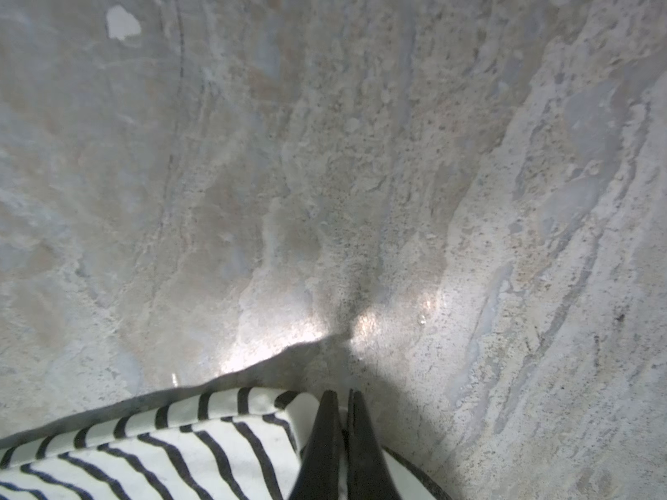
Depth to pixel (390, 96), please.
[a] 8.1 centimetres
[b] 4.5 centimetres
a
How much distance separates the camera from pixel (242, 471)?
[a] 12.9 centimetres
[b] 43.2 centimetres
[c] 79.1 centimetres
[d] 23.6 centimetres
a
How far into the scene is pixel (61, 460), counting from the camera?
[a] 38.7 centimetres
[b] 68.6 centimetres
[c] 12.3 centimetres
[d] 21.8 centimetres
c
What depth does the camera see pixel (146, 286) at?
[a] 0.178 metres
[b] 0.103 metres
b
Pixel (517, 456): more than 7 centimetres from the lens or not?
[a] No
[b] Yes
b
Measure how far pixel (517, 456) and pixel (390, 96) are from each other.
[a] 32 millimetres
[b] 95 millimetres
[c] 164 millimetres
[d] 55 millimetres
c
